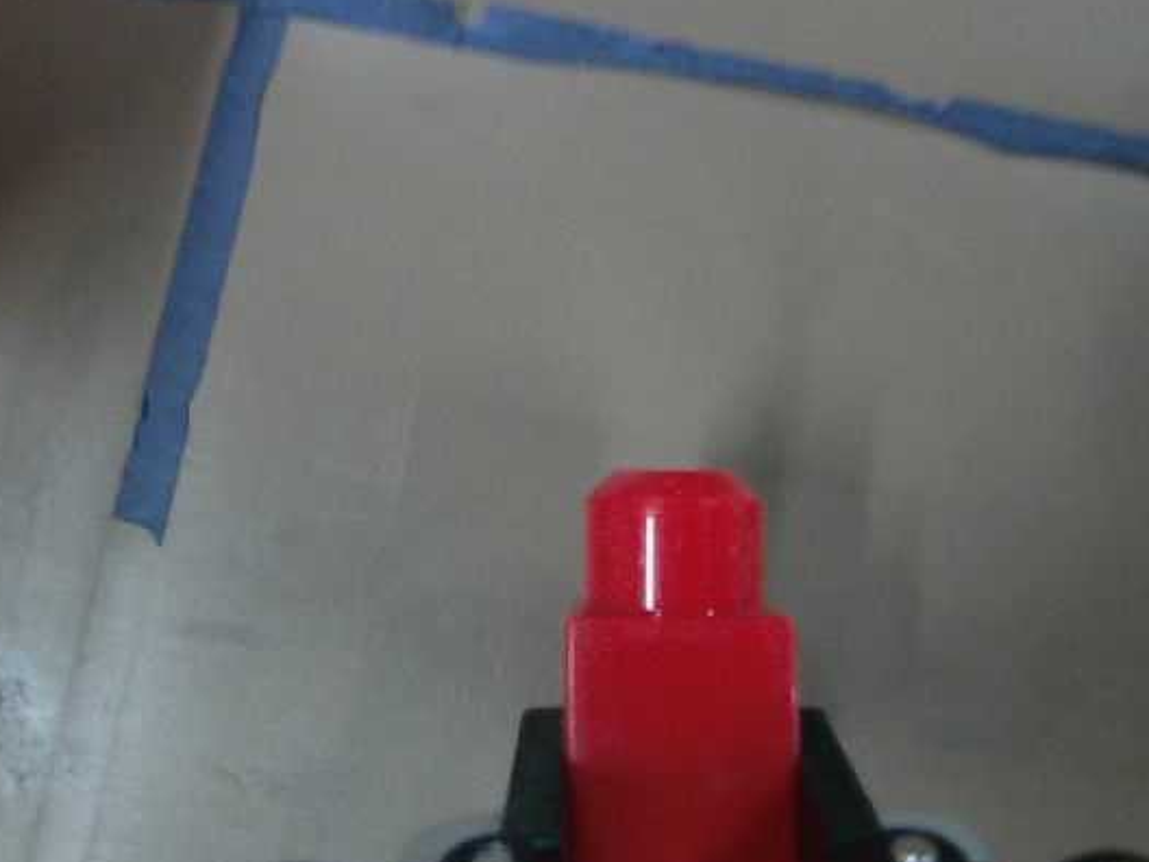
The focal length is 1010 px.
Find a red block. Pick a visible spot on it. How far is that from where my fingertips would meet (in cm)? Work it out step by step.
Where the fingertips would meet: at (673, 771), depth ≈ 16.0 cm
Red block: at (677, 656), depth ≈ 13.9 cm
Forward = object depth − fingertip depth = 13.9 − 16.0 = -2.1 cm
Right of the fingertips ≈ -0.1 cm
Down from the fingertips ≈ -2.3 cm
Distance = √(forward² + right² + down²) = √((-2.1)² + (-0.1)² + (-2.3)²) = 3.1 cm
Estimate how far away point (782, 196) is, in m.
0.193
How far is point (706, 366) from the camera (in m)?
0.191
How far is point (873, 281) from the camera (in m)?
0.192
